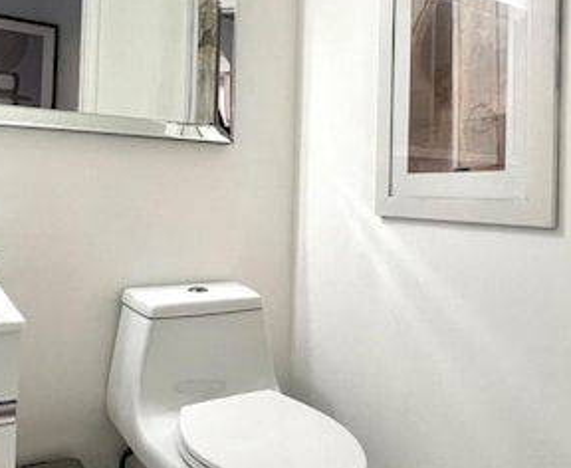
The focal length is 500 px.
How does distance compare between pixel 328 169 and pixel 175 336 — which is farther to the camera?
pixel 328 169

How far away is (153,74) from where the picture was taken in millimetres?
1366

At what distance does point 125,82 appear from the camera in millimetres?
1316

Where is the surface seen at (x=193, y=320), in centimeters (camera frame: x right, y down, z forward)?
(-25, 21, 132)

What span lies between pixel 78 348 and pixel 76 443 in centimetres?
25

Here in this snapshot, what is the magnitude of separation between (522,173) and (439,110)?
0.26 m

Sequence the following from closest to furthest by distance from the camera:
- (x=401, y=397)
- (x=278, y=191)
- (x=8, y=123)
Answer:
(x=8, y=123)
(x=401, y=397)
(x=278, y=191)

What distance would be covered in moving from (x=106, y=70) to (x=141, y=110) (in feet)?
0.47

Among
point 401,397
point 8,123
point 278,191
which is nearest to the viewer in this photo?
point 8,123

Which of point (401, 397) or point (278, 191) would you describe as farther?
point (278, 191)

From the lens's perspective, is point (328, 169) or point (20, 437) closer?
point (20, 437)

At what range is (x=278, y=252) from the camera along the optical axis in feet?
5.51

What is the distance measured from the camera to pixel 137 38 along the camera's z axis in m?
1.34

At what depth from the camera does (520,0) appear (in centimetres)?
108

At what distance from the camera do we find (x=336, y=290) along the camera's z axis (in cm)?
156

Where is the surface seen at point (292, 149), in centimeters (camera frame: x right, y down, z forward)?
(1, -29, 168)

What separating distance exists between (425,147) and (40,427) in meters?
1.20

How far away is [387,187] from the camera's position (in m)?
1.38

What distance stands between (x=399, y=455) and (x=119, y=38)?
4.36ft

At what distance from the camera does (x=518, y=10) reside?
109 cm

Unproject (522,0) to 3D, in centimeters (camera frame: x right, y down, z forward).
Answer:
(49, -50, 108)

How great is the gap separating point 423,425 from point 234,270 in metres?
0.65

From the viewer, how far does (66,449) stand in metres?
1.33
